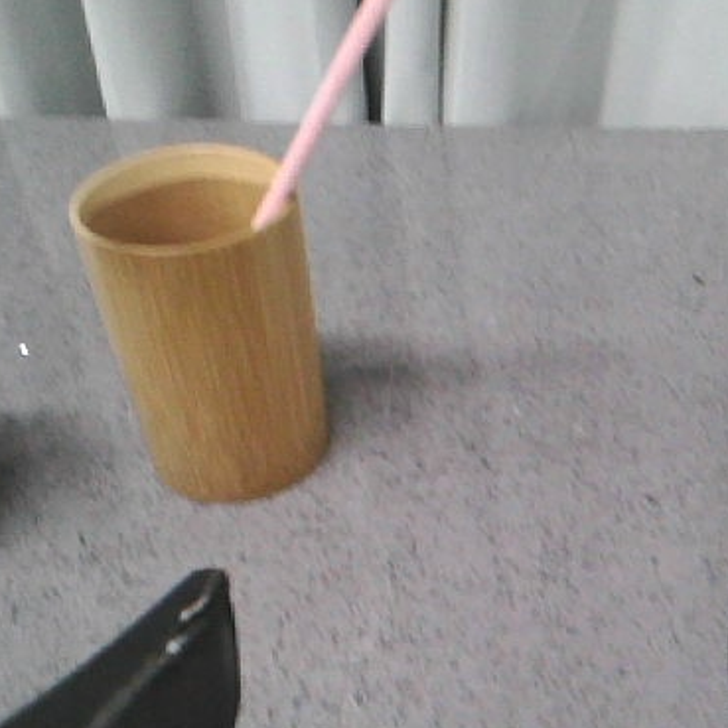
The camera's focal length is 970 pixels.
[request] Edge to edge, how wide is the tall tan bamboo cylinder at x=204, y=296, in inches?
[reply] 3.0 inches
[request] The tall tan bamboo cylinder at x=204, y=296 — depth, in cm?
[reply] 34.7 centimetres
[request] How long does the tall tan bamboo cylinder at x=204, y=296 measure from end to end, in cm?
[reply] 14.8 centimetres
